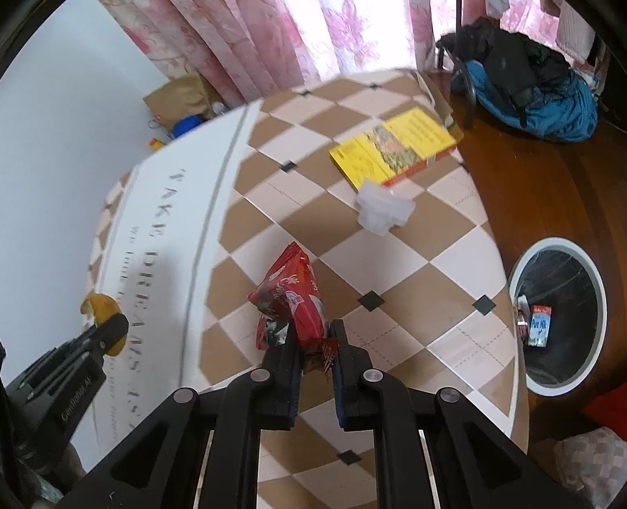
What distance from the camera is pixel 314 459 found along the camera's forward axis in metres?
0.146

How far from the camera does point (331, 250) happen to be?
19.5cm

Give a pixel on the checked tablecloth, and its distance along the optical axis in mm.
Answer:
(399, 279), 172 mm

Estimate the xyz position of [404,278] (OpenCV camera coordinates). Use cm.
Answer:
(6.5, 1.7, 17.1)

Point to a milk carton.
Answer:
(540, 324)

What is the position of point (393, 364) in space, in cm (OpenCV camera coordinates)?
(5.6, 7.6, 15.5)

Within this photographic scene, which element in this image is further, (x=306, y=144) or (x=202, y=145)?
(x=202, y=145)

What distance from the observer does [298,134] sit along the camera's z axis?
246 millimetres

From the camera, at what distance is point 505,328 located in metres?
0.137

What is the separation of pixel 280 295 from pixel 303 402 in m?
0.109

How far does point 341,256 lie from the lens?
191mm

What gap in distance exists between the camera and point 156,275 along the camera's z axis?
0.249m

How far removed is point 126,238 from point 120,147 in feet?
2.301

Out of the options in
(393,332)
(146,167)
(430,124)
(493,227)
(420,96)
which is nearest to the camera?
(393,332)

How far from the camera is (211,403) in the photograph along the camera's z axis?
0.211 ft

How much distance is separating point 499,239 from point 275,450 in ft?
2.265

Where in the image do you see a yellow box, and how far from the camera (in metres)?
(395, 149), 0.196 metres

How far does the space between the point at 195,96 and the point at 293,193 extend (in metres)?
0.901

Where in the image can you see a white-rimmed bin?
(562, 247)

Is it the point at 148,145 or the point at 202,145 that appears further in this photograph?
the point at 148,145

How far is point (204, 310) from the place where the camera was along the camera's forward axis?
214mm

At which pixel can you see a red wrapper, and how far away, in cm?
(293, 296), 10.3 cm
